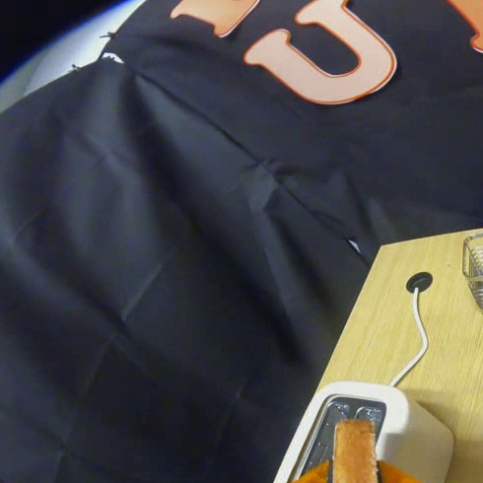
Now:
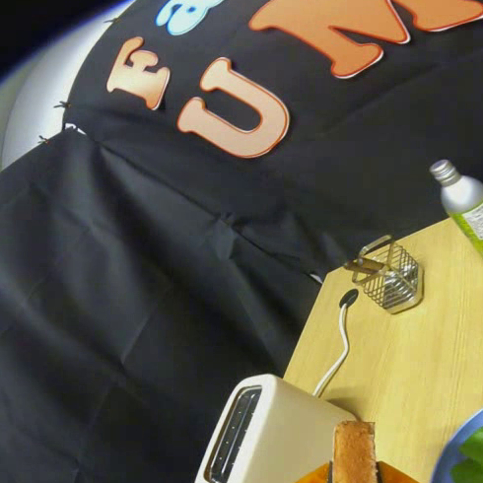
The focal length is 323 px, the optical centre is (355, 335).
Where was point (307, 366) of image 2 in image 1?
[365, 354]
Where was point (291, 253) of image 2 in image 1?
[334, 215]
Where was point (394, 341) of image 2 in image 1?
out of view
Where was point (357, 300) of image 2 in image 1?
[431, 286]
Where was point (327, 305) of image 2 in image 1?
[386, 283]
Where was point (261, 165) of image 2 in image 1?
[331, 114]
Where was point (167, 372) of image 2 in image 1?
[174, 334]
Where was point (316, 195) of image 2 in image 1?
[388, 159]
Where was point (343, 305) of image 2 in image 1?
[413, 289]
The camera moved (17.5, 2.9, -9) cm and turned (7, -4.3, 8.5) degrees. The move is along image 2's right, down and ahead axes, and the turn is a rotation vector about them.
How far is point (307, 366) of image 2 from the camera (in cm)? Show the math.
Same point in image 1: (365, 354)
Lens distortion: too large to triangulate
Depth by eye ≈ 66.3 cm
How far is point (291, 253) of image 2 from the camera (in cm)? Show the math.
Same point in image 1: (334, 215)
Lens distortion: too large to triangulate
Depth by eye ≈ 107.2 cm
